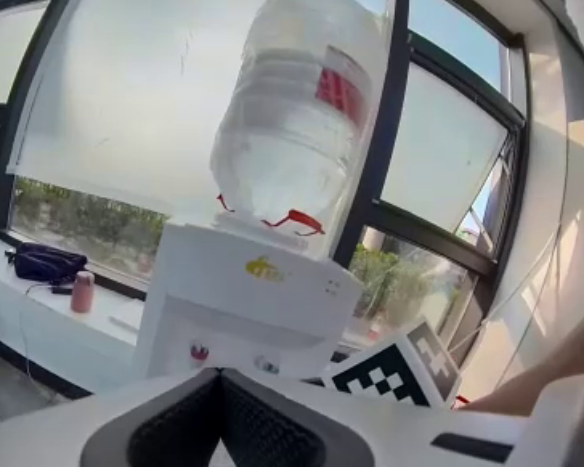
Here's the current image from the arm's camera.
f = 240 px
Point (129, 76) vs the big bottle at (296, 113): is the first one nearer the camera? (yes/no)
No.
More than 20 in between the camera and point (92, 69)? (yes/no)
Yes.
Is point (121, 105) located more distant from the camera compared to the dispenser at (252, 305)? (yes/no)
Yes.
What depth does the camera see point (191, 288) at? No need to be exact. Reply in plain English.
In this image, the depth of point (191, 288) is roughly 0.29 m.
